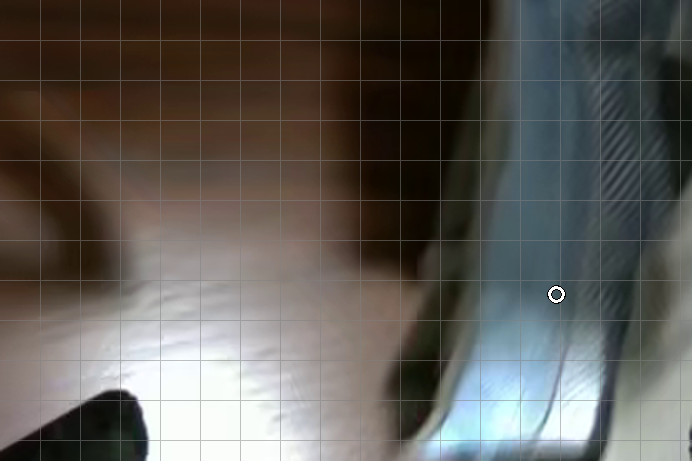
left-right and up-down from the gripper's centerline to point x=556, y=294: right 26 millimeters / up 3 millimeters
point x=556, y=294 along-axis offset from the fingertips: 29 millimeters
